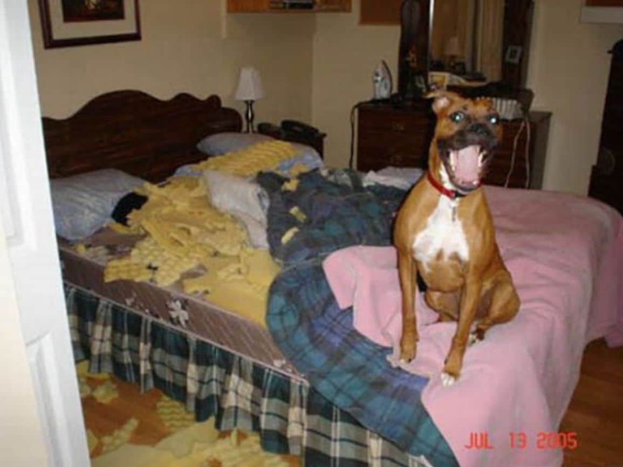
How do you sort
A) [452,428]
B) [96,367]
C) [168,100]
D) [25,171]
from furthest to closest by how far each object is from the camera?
[168,100], [96,367], [452,428], [25,171]

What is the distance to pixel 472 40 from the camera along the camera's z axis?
384 centimetres

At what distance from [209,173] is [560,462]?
1.70m

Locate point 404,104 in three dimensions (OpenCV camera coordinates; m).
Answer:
(0.62, -0.86, 3.96)

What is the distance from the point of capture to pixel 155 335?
2218 millimetres

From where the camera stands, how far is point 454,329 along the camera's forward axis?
163 centimetres

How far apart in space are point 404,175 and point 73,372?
211 cm

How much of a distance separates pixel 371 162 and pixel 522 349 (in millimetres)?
2638

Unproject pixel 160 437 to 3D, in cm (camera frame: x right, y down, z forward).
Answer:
(-54, 73, 212)

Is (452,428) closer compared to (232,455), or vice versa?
(452,428)

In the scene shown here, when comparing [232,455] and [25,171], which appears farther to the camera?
[232,455]

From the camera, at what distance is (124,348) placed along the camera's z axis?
2329 mm

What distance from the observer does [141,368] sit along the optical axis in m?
2.29

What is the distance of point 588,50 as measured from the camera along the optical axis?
12.0ft

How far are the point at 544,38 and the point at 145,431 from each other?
3280mm

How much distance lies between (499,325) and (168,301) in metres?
1.10

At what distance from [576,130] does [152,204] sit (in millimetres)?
2786

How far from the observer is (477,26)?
379 cm

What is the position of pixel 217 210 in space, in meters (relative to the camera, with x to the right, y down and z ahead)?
(-0.39, -0.10, 2.44)

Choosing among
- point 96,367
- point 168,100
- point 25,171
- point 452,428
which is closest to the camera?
point 25,171

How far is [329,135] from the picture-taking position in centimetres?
459

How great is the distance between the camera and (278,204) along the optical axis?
2.30 meters

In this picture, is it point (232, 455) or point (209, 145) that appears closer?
point (232, 455)
